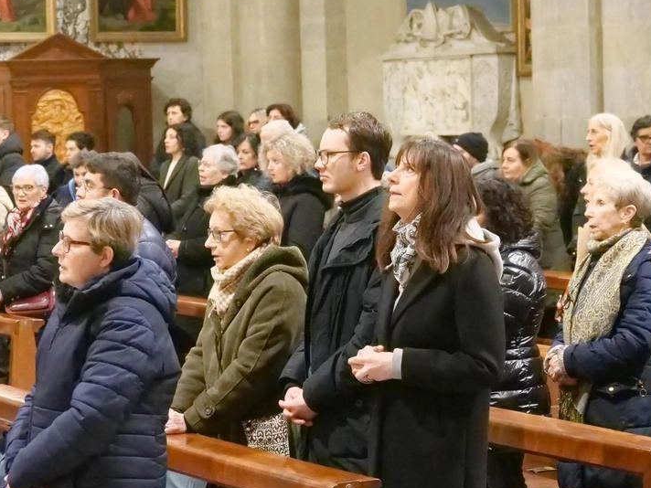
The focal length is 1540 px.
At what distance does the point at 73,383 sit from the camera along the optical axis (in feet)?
14.7

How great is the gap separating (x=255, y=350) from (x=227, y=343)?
0.52ft

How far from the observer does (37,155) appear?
38.6ft

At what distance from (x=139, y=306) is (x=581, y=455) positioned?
1.62m

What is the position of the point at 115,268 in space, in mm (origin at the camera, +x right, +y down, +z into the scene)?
(-632, 73, 4621)

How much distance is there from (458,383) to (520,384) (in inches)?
60.8

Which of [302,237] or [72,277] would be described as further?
[302,237]

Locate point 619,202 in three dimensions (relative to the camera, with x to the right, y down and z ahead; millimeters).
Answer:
(1105, -157, 5831)

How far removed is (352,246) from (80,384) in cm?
106

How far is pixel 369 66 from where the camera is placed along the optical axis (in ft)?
51.8

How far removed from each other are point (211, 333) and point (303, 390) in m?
0.82

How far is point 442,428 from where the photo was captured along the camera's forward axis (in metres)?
4.41

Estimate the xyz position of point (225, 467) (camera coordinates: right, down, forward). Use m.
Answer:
(-0.33, 0.73, 5.00)

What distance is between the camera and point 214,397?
5394 millimetres

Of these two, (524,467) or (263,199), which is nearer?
(263,199)

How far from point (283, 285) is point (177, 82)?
1169 cm

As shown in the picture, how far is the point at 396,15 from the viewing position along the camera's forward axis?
15.5m

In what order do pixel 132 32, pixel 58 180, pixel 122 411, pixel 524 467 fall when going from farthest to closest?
pixel 132 32 → pixel 58 180 → pixel 524 467 → pixel 122 411

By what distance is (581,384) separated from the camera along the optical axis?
18.9ft

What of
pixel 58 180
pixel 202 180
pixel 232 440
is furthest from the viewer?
pixel 58 180

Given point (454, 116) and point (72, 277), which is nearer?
point (72, 277)

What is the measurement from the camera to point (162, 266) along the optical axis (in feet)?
21.9

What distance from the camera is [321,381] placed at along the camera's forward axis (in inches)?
190
